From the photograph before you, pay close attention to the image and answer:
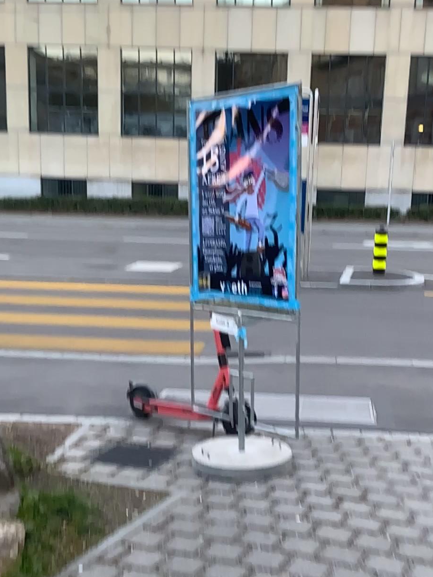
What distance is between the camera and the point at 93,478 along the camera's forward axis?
166 inches

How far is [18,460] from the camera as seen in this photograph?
3758 millimetres

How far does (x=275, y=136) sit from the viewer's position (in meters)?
4.28

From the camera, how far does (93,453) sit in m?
4.56

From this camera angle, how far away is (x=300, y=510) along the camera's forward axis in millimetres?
3837

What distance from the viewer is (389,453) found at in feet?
16.0

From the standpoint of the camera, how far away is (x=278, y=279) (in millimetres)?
4342

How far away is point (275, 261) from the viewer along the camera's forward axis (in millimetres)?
4346

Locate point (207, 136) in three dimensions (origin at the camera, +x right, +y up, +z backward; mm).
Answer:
(-52, 931, -4699)

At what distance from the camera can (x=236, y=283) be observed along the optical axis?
4653 millimetres

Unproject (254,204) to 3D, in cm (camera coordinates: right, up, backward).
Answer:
(22, 49, -444)

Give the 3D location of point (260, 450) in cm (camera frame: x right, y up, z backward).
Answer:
(28, -100, -467)
